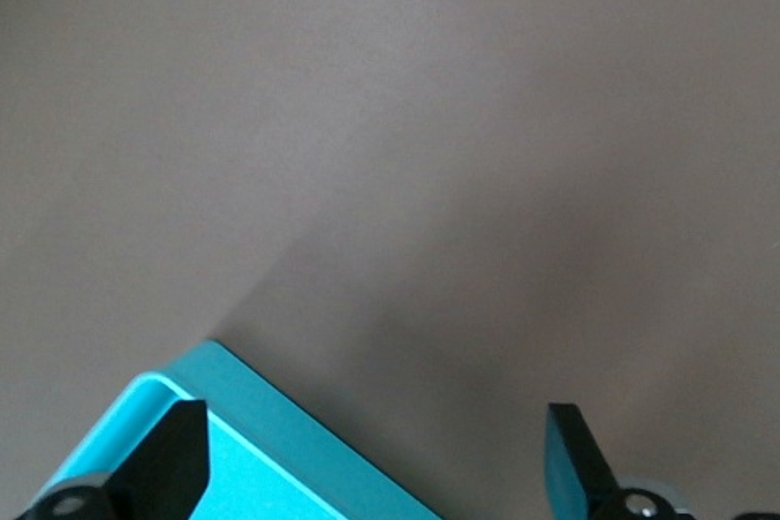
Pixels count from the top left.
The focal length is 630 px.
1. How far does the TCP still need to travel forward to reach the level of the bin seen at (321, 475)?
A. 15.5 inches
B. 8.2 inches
B.
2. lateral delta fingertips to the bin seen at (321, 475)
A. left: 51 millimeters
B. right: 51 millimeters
A.
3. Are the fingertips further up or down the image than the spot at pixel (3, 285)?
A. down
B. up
A.
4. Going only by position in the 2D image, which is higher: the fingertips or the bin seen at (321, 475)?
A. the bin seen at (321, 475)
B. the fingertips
B.
